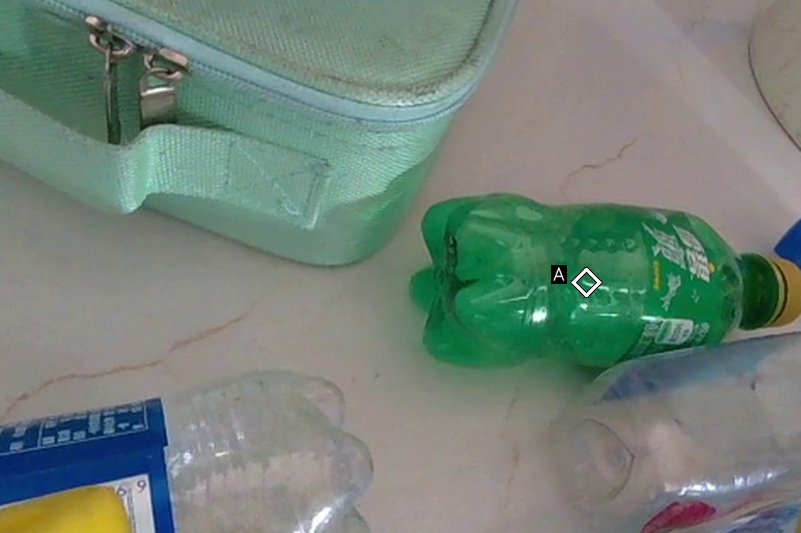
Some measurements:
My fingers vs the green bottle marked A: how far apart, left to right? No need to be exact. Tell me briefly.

Roughly 0.04 m to the right.

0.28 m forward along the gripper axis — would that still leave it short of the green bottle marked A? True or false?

false

